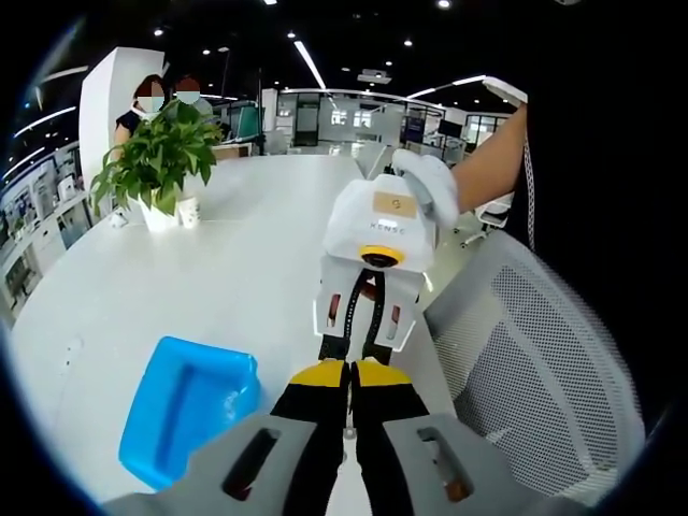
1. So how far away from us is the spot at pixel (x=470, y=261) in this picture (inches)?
~11.0 inches
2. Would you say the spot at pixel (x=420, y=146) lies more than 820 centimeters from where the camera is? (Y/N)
N
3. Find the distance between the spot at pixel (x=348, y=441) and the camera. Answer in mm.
~166 millimeters
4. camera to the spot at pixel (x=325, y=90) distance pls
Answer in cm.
~461.1 centimeters
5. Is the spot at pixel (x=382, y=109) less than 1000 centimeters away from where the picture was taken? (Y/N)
Y
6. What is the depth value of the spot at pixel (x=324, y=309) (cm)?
~17.7 centimeters
